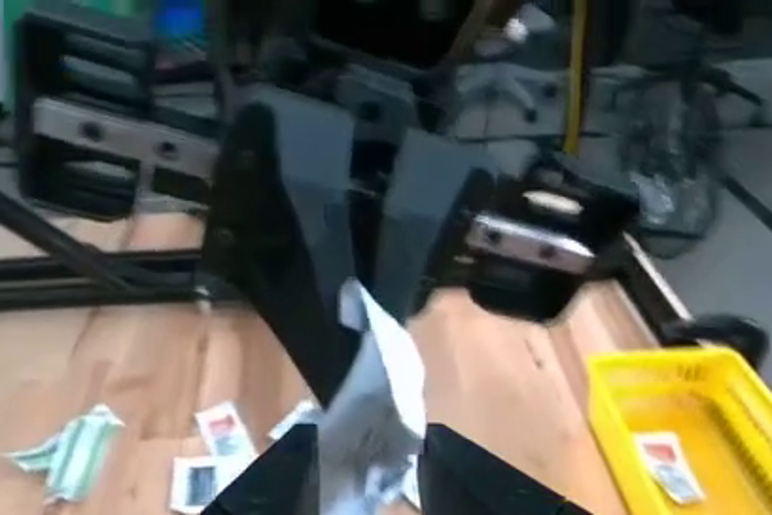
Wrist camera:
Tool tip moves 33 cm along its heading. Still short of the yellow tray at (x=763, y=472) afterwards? nope
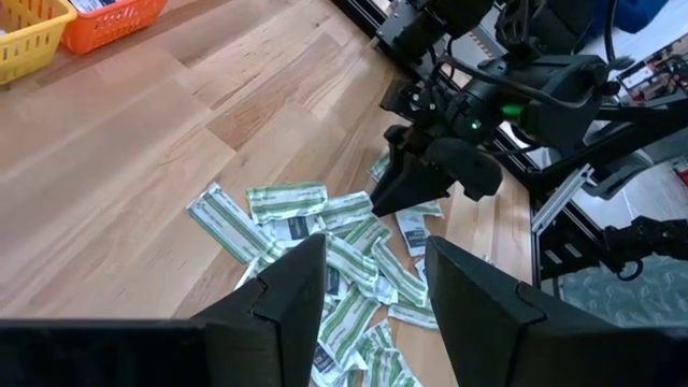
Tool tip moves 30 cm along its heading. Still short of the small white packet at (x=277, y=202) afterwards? nope
